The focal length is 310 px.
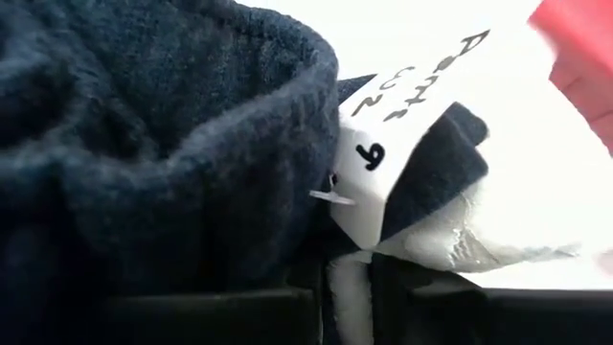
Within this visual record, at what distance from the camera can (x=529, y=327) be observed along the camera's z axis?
0.113 feet

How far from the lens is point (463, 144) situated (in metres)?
0.076

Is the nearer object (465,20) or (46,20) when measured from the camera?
(46,20)

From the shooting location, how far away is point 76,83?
7.8cm

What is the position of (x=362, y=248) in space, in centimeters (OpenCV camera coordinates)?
(1.4, 1.9, 7.9)

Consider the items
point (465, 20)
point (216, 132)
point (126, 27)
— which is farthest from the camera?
point (465, 20)

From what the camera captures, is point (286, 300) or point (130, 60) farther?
point (130, 60)

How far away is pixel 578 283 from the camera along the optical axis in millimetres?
261

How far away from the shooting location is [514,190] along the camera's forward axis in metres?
0.076

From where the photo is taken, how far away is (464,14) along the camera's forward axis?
1.056 ft

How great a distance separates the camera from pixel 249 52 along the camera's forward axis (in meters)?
0.091

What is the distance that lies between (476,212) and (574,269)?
0.275m

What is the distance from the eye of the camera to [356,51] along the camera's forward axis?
35.7cm

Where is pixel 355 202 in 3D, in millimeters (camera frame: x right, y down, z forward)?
(13, 7, 81)

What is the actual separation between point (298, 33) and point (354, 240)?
0.193 ft

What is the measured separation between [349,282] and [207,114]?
0.063 meters

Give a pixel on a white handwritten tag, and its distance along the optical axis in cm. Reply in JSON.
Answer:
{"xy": [402, 144], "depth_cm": 7.5}

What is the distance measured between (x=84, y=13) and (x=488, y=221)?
0.393 ft
